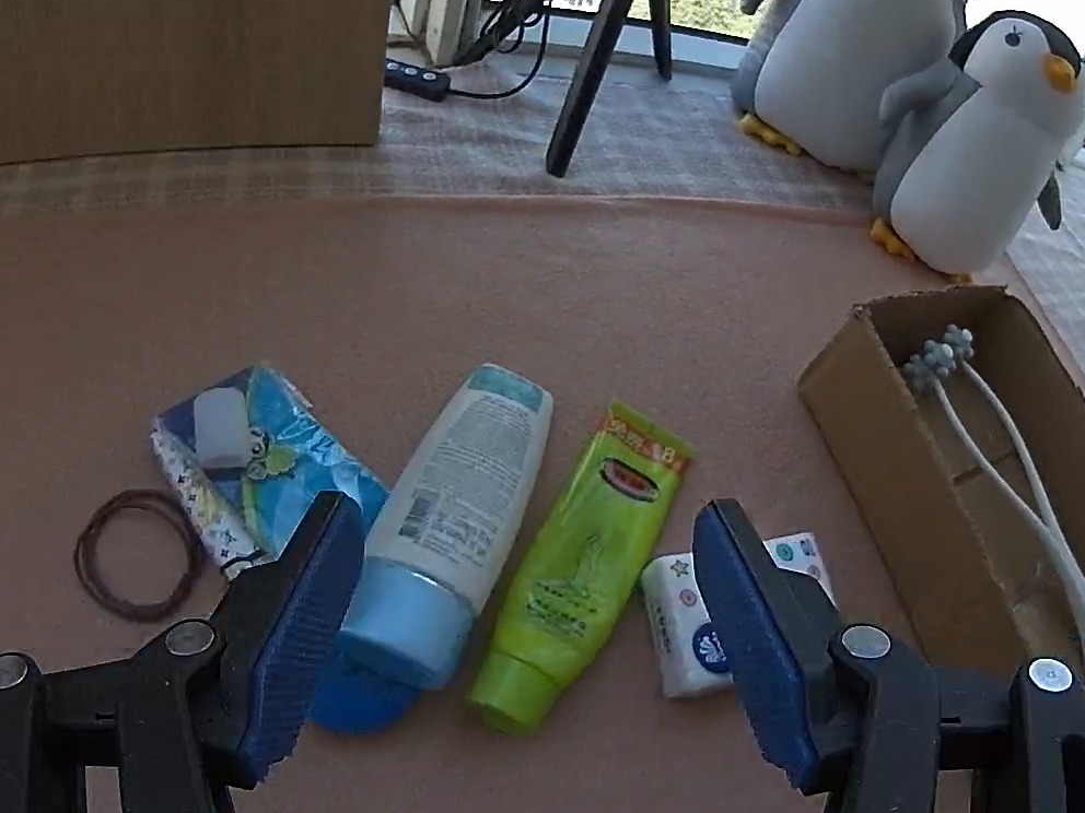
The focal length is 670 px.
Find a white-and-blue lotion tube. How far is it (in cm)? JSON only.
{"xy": [444, 522], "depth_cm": 22.0}
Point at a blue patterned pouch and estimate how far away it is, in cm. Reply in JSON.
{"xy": [258, 457], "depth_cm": 24.1}
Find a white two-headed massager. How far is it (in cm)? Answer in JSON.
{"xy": [1063, 565], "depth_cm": 26.7}
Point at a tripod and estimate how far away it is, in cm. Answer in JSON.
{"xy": [607, 28], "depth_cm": 38.4}
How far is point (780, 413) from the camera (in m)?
0.33
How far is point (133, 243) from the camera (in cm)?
30.8
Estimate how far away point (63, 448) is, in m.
0.23
